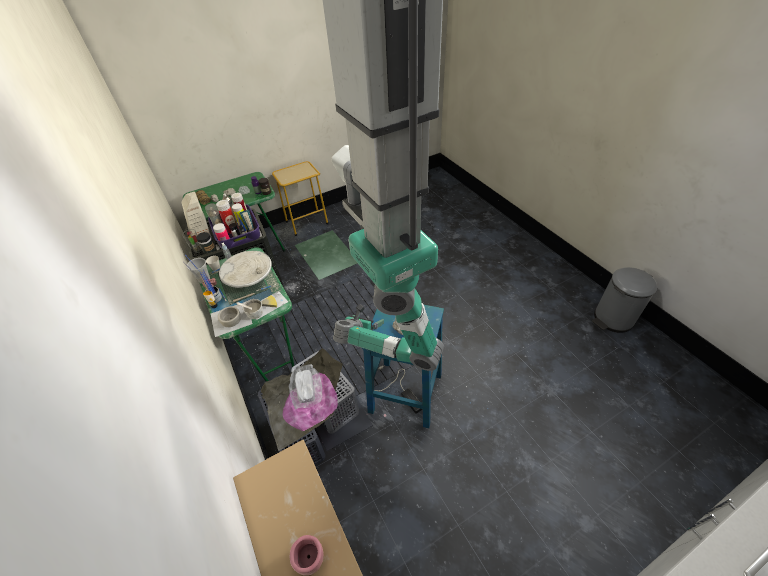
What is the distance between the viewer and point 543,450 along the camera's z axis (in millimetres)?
2157

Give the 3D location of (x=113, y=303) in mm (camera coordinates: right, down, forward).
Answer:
(-542, 31, 809)

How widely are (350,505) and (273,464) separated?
1018 millimetres

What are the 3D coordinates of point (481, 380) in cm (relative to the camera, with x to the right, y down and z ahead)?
(59.4, 56.4, 246.4)

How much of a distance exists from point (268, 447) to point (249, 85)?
2410 millimetres

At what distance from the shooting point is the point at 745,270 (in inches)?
81.79

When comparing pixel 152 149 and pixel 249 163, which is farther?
pixel 249 163

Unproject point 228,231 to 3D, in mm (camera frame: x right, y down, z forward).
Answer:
(-1011, -367, 2627)

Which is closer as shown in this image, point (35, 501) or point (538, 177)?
point (35, 501)

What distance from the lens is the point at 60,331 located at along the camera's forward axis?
545mm

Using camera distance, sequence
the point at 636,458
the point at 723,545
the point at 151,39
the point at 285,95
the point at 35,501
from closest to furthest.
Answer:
the point at 35,501
the point at 723,545
the point at 636,458
the point at 151,39
the point at 285,95

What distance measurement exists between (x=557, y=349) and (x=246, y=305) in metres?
1.915

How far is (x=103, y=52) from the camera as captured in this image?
2356 millimetres

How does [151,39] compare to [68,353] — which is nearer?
[68,353]

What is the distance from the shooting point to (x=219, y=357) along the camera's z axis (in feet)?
6.757

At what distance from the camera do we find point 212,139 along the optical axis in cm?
294.9

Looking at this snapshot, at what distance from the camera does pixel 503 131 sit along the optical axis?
3.206m

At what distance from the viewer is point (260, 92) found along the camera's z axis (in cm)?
291.3

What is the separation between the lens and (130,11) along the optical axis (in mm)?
2305

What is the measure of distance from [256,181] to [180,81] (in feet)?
2.499

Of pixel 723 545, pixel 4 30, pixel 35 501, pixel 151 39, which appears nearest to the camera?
pixel 35 501

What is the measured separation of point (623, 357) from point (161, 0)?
3.491 m

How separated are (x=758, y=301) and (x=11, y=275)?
2863mm
